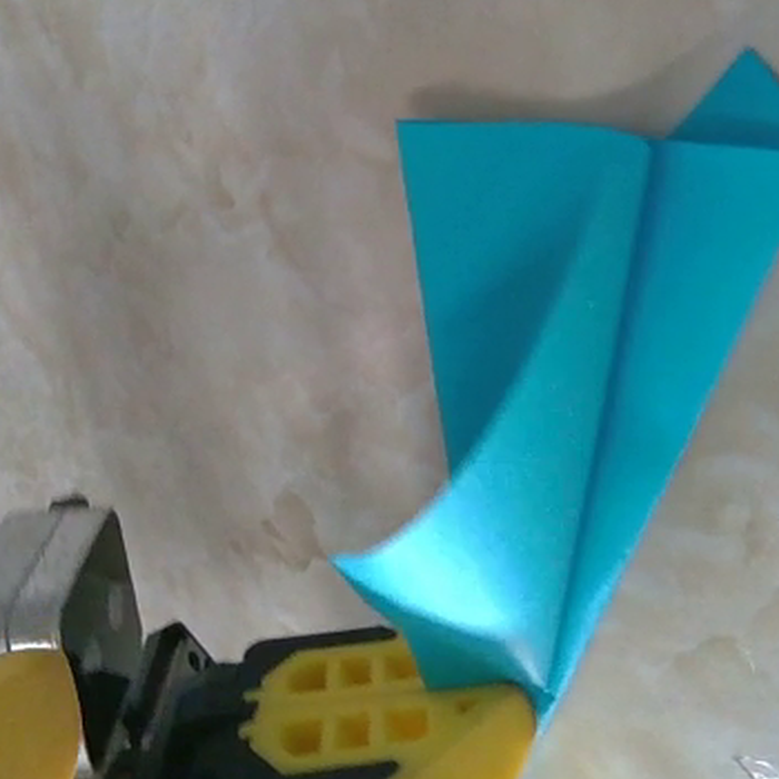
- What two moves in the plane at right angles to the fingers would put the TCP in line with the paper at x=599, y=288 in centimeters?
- 2.7 centimeters to the right and 2.0 centimeters up
